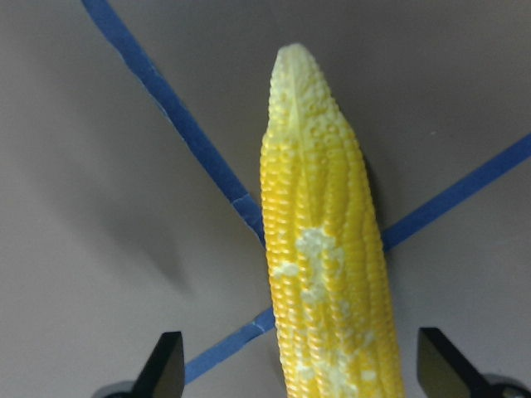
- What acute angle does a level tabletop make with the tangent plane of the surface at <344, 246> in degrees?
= 11
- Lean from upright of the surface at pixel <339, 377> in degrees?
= 78
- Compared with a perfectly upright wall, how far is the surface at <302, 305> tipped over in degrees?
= 58
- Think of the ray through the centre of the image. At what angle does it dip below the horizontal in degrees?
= 78
